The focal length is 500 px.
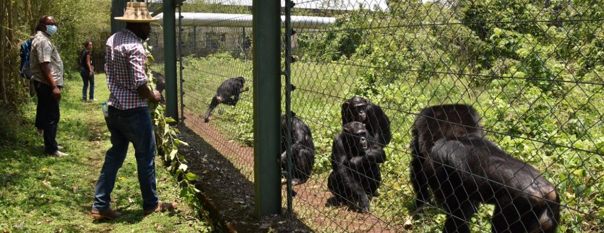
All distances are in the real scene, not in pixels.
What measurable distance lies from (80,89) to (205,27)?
40.5ft

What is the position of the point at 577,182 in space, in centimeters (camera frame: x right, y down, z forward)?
(230, 55, 417)

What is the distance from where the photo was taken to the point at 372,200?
4.80 m

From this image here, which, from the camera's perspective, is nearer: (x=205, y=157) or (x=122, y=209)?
(x=122, y=209)

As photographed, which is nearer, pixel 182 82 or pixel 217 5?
pixel 217 5

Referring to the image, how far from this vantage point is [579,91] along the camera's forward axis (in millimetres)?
4707

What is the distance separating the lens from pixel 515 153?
4321 mm

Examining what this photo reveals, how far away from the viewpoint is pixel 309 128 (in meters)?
5.64

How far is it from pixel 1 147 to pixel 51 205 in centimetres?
260

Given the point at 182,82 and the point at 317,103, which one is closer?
the point at 317,103

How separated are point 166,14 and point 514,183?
16.5 feet

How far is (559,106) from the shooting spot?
4.61 metres

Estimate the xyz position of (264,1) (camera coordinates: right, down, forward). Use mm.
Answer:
(-256, -780, 3409)

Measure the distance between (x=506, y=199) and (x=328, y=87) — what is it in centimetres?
140

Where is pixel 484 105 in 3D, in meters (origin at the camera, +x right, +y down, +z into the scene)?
(2.20, -0.13, 6.03)

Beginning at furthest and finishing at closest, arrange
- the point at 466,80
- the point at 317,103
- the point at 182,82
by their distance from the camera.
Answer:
the point at 182,82 → the point at 317,103 → the point at 466,80

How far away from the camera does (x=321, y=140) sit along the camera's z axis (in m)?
5.73

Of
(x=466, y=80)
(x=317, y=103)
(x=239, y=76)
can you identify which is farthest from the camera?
(x=239, y=76)

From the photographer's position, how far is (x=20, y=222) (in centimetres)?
419

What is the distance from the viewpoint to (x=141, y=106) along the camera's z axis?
13.7 ft

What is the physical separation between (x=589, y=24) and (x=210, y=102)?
520 cm

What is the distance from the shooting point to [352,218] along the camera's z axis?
376 centimetres

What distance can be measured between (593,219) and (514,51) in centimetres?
268
